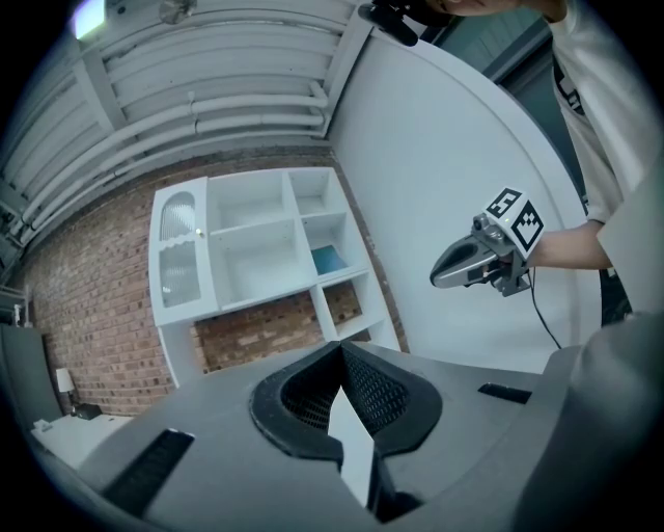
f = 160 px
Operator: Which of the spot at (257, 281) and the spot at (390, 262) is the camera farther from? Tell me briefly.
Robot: Farther: the spot at (390, 262)
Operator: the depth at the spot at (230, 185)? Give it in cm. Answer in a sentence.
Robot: It's roughly 69.7 cm from the lens.
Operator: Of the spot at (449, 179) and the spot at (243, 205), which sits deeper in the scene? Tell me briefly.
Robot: Farther: the spot at (243, 205)
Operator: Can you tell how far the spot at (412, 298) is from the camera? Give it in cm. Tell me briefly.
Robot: About 101.4 cm.
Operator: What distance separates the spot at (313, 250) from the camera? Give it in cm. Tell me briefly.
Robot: Depth: 94.5 cm.
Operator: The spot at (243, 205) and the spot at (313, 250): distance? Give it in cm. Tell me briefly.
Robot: Estimated: 54.8 cm.
